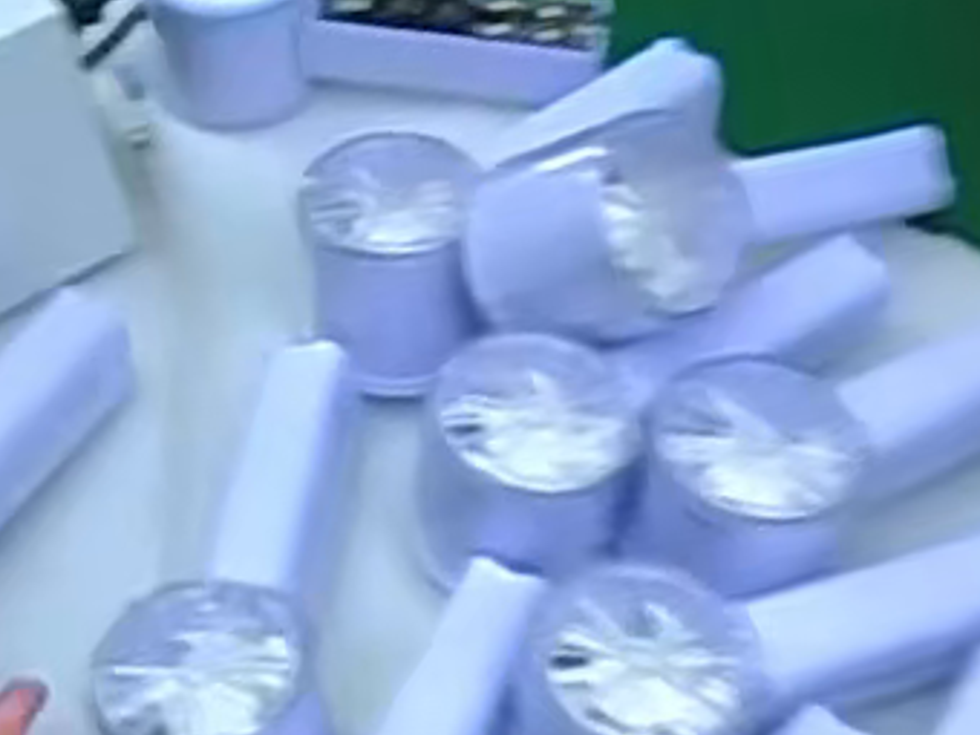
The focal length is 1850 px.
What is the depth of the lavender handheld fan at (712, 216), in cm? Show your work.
Edges: (468, 290), (941, 133)
Actual span ≈ 14.0 cm
Span in the image = √((941 − 468)² + (290 − 133)²) = 498 px
Depth = focal length × actual span ÷ span in the image = 1850 × 14.0 ÷ 498 = 52.0 cm
